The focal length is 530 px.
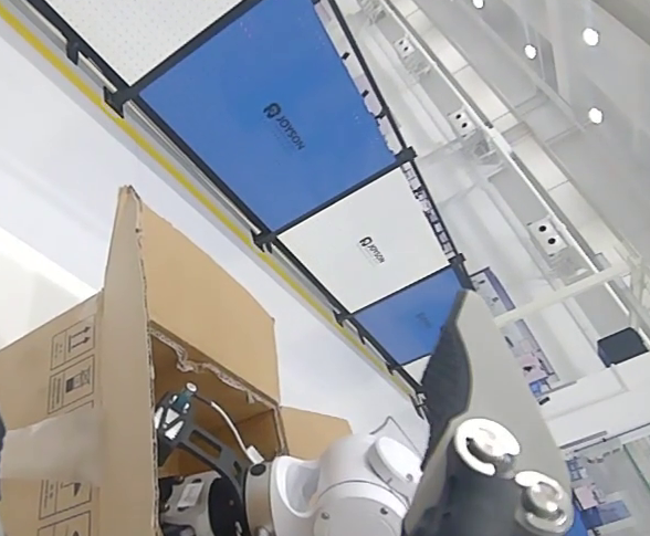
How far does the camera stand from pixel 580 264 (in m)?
6.72

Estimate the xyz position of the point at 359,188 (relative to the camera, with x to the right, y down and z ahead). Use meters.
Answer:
(0.204, -0.487, 3.379)

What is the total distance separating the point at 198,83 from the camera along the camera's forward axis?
8.352ft

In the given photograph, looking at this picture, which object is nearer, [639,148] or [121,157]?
[121,157]

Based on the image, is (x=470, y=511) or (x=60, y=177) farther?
(x=60, y=177)

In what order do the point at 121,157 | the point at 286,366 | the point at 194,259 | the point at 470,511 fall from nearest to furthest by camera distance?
1. the point at 470,511
2. the point at 194,259
3. the point at 121,157
4. the point at 286,366

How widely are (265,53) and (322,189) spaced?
98.1cm

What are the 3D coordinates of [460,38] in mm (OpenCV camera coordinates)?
(1783, -3102, 7666)

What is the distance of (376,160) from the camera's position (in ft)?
10.61

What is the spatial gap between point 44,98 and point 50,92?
0.280 ft

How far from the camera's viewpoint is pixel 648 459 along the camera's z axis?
248.00 inches

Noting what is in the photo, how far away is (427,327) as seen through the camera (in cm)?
471.1

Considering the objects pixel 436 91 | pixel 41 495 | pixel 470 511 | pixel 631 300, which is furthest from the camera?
pixel 436 91

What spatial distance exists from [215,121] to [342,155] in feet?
2.58

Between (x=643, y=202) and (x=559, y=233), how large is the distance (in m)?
0.97

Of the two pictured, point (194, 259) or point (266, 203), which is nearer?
point (194, 259)

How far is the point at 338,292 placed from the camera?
4.10 m

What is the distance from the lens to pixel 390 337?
184.88 inches

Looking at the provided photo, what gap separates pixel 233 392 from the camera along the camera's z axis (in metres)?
0.58

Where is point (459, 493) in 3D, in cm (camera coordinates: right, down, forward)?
(2.0, 3.4, 8.4)

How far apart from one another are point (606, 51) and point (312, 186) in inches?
196.31

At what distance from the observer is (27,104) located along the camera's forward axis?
1.78 metres

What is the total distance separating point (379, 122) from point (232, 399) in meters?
2.65
